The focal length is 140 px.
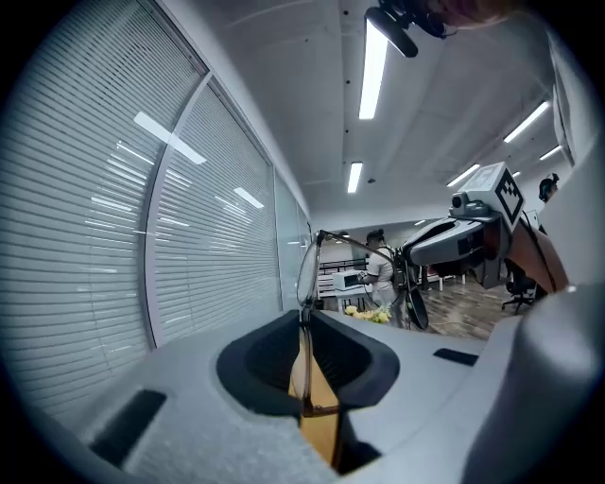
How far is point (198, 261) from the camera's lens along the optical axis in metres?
0.501

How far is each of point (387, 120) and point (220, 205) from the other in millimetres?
3113

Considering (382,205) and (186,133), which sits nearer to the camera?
(186,133)

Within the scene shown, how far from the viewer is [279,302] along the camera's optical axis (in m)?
1.248

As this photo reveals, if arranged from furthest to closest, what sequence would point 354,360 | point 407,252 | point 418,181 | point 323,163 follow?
point 418,181 → point 323,163 → point 407,252 → point 354,360

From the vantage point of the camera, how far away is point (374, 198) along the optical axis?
13.280 ft

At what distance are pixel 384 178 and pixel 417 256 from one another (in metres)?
4.850

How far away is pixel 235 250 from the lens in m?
0.762

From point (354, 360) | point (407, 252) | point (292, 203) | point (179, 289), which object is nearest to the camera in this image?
point (354, 360)

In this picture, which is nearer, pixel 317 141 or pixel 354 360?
pixel 354 360

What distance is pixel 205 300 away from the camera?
498mm

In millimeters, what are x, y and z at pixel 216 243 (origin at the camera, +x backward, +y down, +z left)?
(-618, 14, 411)

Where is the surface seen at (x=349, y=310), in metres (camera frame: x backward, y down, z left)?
(-0.540, 0.290, -0.190)

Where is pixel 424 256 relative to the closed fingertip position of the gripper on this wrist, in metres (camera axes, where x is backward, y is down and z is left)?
(-0.034, -0.034, -0.141)

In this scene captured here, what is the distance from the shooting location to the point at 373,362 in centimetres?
4.4

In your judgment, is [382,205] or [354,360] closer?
[354,360]

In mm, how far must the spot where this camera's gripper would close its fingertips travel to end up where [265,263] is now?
1047

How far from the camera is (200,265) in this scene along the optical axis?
19.97 inches

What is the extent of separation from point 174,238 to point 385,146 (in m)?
3.807

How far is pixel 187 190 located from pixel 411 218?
17.613 feet

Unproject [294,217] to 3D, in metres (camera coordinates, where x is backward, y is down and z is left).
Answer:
(-2.273, -0.366, 0.143)

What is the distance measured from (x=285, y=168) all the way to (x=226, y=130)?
135.5 cm

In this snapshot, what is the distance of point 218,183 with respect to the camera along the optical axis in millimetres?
658

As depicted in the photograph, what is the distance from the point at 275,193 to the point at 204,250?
1.116 metres

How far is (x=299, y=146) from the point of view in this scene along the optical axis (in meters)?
2.451

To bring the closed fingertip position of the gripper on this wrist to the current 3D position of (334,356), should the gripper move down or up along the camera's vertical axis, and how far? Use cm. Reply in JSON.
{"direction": "down", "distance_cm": 2.0}

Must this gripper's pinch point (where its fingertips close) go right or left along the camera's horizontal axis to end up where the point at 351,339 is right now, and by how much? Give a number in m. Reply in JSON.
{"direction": "right", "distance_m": 0.018}
